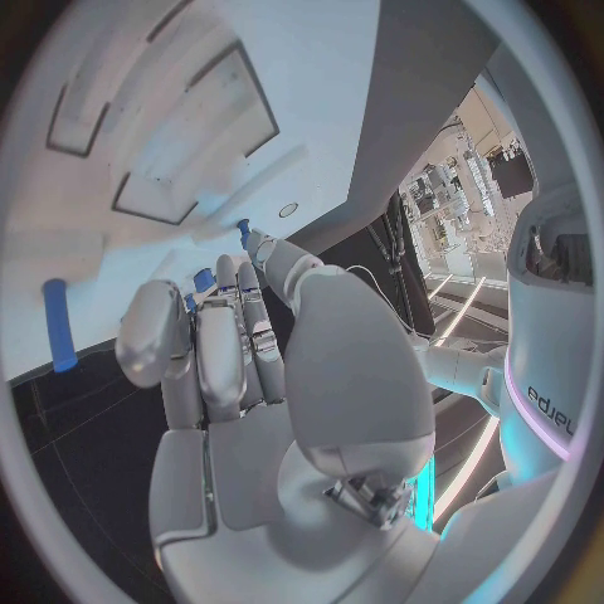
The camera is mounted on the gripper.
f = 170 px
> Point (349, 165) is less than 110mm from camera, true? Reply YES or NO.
NO
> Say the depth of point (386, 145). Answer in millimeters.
~139mm
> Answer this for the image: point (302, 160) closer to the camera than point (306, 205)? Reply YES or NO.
YES
